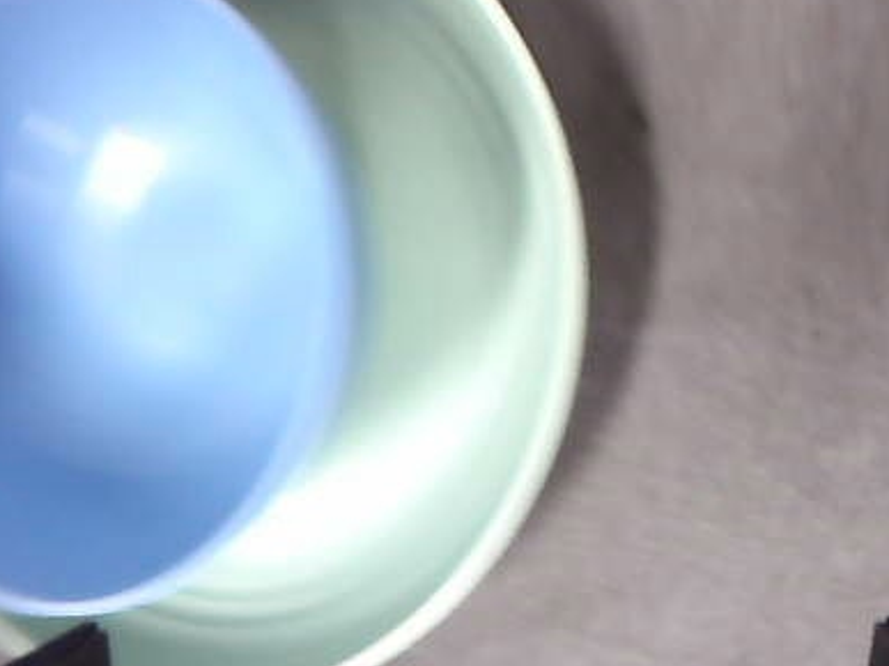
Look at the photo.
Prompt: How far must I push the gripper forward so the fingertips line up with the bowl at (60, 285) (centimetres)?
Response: 16.4

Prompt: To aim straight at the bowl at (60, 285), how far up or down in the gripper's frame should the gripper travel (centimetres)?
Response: up: 0.2

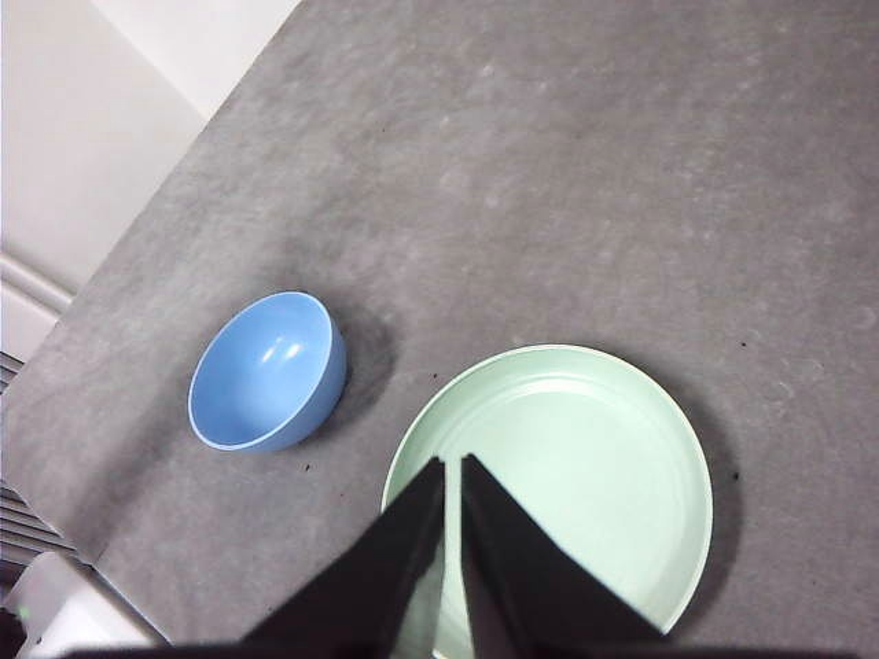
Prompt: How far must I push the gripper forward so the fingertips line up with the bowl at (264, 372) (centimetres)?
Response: 38.0

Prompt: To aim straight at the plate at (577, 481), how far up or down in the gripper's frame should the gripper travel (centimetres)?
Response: down: 15.2

